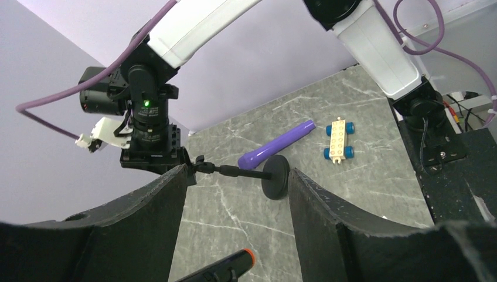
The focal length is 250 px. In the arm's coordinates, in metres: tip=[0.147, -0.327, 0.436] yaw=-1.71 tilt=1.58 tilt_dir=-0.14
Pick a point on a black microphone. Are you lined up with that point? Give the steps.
Black microphone: at (230, 267)
Where the gripper would land if lowered straight down: below the picture
Offset right in the picture ≈ -0.143 m
Offset up in the picture ≈ 0.001 m
Picture right, in the arm's axes = (cos(yaw), sin(yaw)) = (cos(-1.71), sin(-1.71)) = (-0.139, -0.990)
Picture up, in the arm's axes = (-sin(yaw), cos(yaw)) = (0.990, -0.139)
Move = offset right × picture right + offset up × picture up = -0.143 × (-0.139, -0.990) + 0.001 × (0.990, -0.139) = (0.021, 0.141) m
New position = tip + move = (0.147, -0.327) + (0.021, 0.141) = (0.168, -0.186) m
Distance to move = √(0.021² + 0.141²) = 0.143 m
Lined up (within 0.02 m)? 0.143 ≥ 0.02, so no
